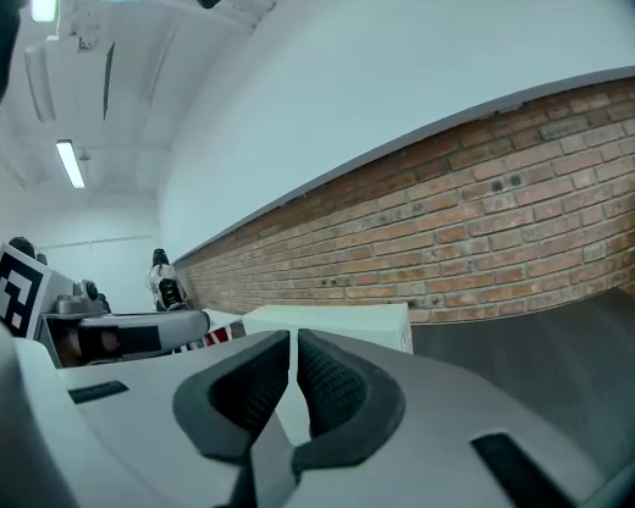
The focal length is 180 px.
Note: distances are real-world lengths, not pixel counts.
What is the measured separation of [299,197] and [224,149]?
745 mm

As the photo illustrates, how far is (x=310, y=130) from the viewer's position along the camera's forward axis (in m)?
0.674

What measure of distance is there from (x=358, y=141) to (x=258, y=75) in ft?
2.844

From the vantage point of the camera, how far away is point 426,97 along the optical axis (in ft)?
1.356

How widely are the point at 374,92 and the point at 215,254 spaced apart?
1804 mm

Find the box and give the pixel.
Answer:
(366, 321)

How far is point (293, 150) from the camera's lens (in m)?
0.746

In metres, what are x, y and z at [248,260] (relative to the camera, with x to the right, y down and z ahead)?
(-0.518, 0.056, 1.330)

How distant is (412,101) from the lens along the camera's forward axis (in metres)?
0.443

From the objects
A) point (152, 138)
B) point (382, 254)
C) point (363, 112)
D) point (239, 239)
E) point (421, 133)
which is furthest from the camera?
point (152, 138)

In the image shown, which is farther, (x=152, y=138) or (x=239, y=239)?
(x=152, y=138)

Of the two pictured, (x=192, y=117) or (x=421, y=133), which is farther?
(x=192, y=117)

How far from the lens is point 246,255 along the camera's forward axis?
1338 millimetres

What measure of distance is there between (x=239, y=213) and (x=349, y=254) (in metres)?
0.723

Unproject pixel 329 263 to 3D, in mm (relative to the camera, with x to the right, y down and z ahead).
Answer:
(57, 45, 907)

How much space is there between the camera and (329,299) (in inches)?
37.05

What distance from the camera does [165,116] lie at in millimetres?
1509

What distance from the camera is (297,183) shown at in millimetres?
769
